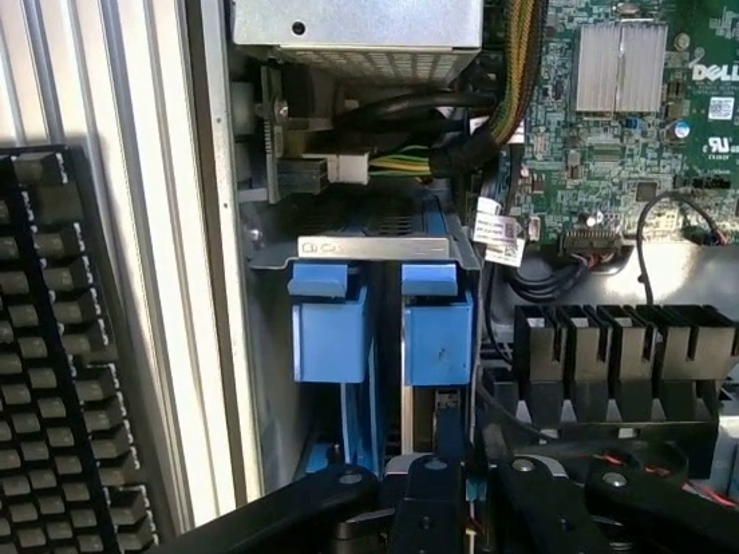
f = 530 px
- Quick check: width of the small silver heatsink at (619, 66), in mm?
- ~45 mm.
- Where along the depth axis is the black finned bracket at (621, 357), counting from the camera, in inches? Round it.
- ~9 in.
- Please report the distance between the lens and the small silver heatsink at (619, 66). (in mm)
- ~267 mm.
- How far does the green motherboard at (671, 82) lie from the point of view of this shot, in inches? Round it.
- ~11 in.
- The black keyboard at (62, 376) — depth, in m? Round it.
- ~0.31 m.
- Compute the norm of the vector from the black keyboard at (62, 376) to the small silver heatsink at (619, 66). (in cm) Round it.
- ~36 cm.
